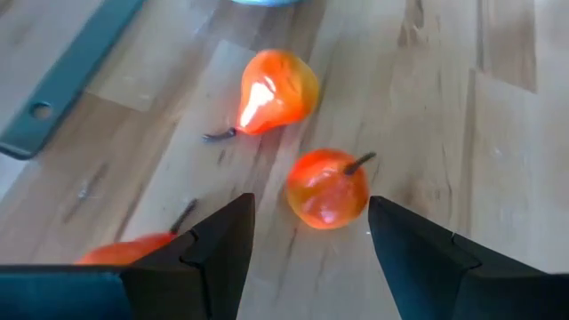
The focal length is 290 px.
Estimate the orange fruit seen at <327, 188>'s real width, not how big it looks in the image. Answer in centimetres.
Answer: The width across the orange fruit seen at <327, 188> works out to 3.2 centimetres.
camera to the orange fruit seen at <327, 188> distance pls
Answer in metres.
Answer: The range from the camera to the orange fruit seen at <327, 188> is 0.103 metres.
